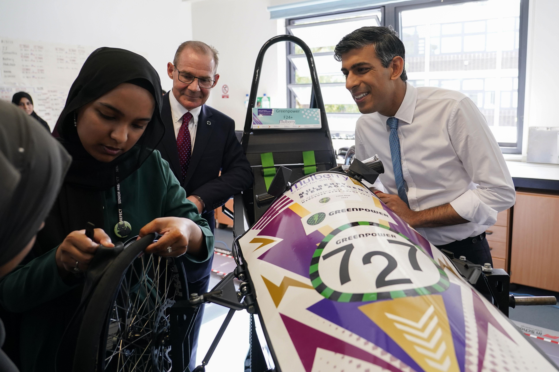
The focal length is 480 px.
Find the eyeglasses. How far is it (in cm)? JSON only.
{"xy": [200, 80], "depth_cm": 184.5}
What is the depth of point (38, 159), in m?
0.68
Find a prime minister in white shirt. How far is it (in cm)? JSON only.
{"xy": [427, 147], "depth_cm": 159.0}
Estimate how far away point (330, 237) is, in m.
1.08
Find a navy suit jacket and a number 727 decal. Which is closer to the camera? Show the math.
Navy suit jacket: at (208, 165), depth ≈ 186.7 cm
Number 727 decal: at (365, 266), depth ≈ 99.5 cm
Compare the depths: 99.5 < 186.7
Answer: number 727 decal
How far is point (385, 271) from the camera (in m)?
0.98
